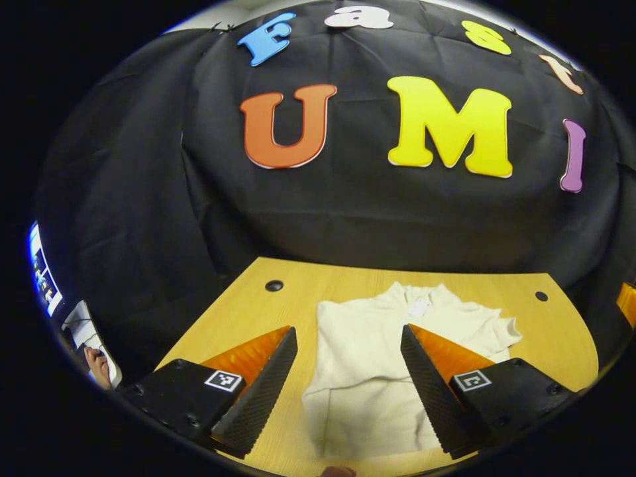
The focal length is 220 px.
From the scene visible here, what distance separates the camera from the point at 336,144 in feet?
1.711

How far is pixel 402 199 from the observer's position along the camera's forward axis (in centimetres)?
52.8

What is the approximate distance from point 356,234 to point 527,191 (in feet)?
1.888

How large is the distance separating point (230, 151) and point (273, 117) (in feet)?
0.613

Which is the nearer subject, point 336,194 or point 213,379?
point 213,379

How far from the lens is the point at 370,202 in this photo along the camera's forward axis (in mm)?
557

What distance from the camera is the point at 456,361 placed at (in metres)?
0.075

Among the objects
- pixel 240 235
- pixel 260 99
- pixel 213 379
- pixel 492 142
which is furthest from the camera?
pixel 240 235

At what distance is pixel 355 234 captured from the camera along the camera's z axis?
60.2 cm

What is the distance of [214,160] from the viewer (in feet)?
2.059

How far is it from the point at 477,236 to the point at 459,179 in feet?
0.674

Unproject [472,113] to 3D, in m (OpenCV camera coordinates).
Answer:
(0.388, -0.396, 0.360)

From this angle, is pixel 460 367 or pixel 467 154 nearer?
pixel 460 367

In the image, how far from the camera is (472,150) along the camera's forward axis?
40.9 cm

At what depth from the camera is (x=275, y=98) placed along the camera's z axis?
505 millimetres

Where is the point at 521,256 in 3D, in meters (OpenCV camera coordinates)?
(0.672, 0.061, 0.465)

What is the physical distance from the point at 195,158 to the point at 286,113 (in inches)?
15.05
